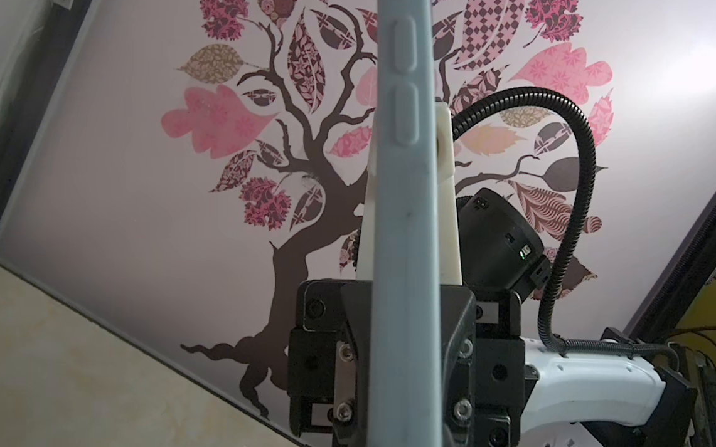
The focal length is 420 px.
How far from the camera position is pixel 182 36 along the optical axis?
0.693 meters

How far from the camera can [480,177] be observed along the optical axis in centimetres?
65.3

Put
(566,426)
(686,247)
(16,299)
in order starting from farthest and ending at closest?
(16,299) → (686,247) → (566,426)

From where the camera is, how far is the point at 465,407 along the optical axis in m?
0.155

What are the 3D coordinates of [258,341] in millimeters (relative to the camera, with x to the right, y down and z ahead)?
(-166, 188, 740)

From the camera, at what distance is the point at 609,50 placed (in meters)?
0.604

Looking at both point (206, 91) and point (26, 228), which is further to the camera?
point (26, 228)

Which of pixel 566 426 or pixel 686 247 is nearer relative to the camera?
pixel 566 426

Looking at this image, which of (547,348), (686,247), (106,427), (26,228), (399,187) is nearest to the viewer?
(399,187)

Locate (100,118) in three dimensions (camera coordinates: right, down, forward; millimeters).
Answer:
(-418, -163, 728)

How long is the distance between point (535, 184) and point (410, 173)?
0.638 meters

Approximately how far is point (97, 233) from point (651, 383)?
813 millimetres

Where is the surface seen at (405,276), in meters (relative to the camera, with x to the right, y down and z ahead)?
(0.008, 0.007, 0.065)

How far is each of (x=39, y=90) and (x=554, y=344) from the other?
827 mm

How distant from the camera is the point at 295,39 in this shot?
668mm

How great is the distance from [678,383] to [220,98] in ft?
2.269

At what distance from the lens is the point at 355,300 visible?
0.522 feet

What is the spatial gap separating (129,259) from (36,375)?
0.738 ft

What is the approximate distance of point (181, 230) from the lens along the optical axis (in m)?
0.732

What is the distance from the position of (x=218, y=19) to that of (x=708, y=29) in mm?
753

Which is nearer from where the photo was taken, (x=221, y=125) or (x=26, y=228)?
(x=221, y=125)

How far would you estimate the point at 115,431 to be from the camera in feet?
1.789

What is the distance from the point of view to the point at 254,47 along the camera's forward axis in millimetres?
678
